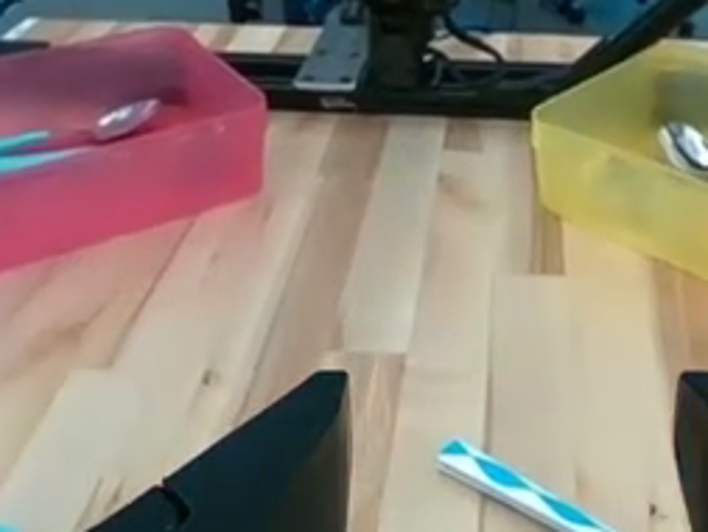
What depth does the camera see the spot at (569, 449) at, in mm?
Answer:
426mm.
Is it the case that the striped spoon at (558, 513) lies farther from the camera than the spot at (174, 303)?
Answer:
No.
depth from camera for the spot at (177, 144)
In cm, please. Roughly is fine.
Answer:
58cm.
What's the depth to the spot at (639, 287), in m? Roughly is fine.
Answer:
0.53m.
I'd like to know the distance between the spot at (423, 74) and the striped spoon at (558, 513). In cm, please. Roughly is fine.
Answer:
44cm.
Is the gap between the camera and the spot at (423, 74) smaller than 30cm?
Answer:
No.
